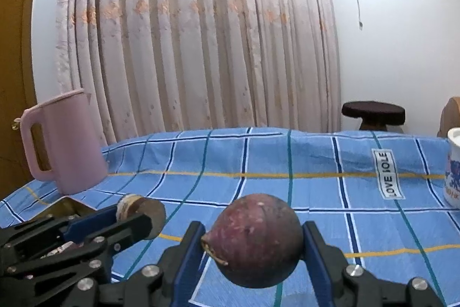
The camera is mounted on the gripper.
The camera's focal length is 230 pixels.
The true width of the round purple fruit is 45 mm.
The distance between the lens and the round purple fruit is 93 mm.
